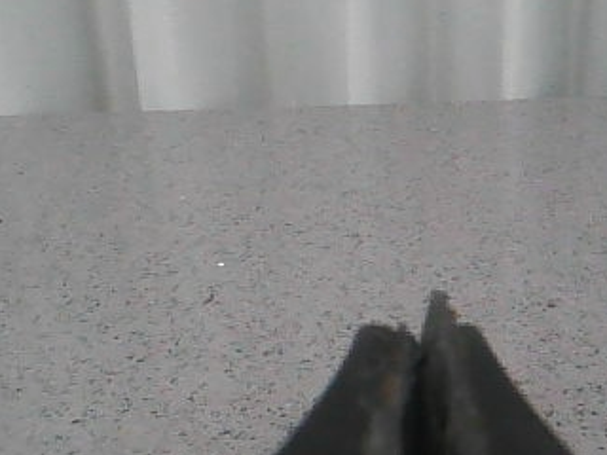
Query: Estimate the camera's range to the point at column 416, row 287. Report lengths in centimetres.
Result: 50.1 cm
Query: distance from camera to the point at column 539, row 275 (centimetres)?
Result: 50.1 cm
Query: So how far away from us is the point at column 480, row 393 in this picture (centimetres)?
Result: 9.8 cm
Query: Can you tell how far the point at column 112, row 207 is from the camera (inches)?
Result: 24.8 in
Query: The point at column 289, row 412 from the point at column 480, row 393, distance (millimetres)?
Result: 324 mm
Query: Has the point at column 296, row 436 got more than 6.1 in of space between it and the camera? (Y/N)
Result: N
